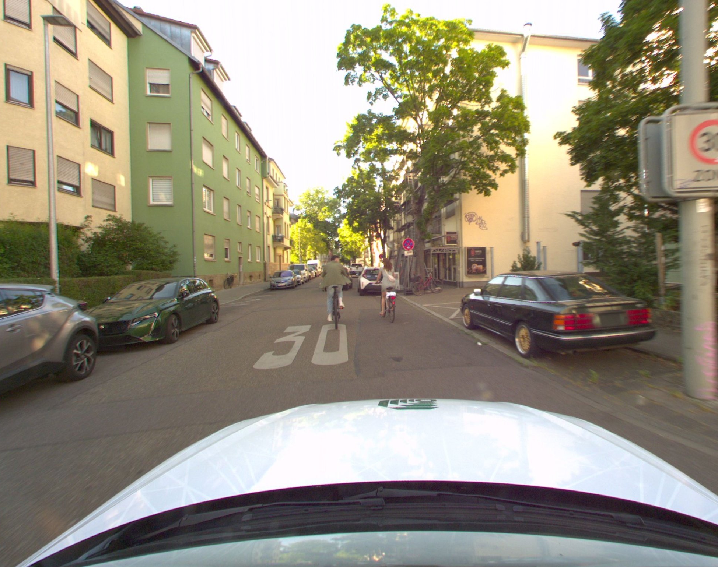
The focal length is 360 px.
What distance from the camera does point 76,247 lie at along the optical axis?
1353cm

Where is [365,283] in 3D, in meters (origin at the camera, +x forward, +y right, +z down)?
(18.46, 0.45, -0.01)

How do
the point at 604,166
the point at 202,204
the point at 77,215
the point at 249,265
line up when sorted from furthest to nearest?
the point at 249,265
the point at 202,204
the point at 77,215
the point at 604,166

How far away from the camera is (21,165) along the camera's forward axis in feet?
44.5

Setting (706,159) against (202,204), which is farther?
(202,204)

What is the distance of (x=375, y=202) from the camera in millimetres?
28628

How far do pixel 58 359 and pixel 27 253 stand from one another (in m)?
8.42

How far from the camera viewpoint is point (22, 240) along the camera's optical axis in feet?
38.1

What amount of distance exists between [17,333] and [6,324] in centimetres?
14

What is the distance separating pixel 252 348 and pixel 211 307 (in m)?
4.79

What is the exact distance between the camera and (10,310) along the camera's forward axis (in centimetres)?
495

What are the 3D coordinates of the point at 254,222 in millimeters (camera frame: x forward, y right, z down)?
(35430, -9689, -5764)

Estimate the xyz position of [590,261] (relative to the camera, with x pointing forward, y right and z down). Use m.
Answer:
(9.31, 6.54, -0.59)

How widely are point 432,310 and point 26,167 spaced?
1476 cm

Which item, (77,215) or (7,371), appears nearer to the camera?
(7,371)

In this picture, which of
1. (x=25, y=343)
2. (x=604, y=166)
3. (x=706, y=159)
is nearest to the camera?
(x=706, y=159)

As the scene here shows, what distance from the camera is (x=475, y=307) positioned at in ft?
26.0

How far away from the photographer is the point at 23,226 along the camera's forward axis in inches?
465

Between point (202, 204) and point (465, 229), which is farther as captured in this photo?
point (202, 204)

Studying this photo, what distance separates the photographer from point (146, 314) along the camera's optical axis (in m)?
8.03

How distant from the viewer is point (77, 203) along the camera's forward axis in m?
15.4

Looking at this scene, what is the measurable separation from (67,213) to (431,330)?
47.7 feet

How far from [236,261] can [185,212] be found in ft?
29.6
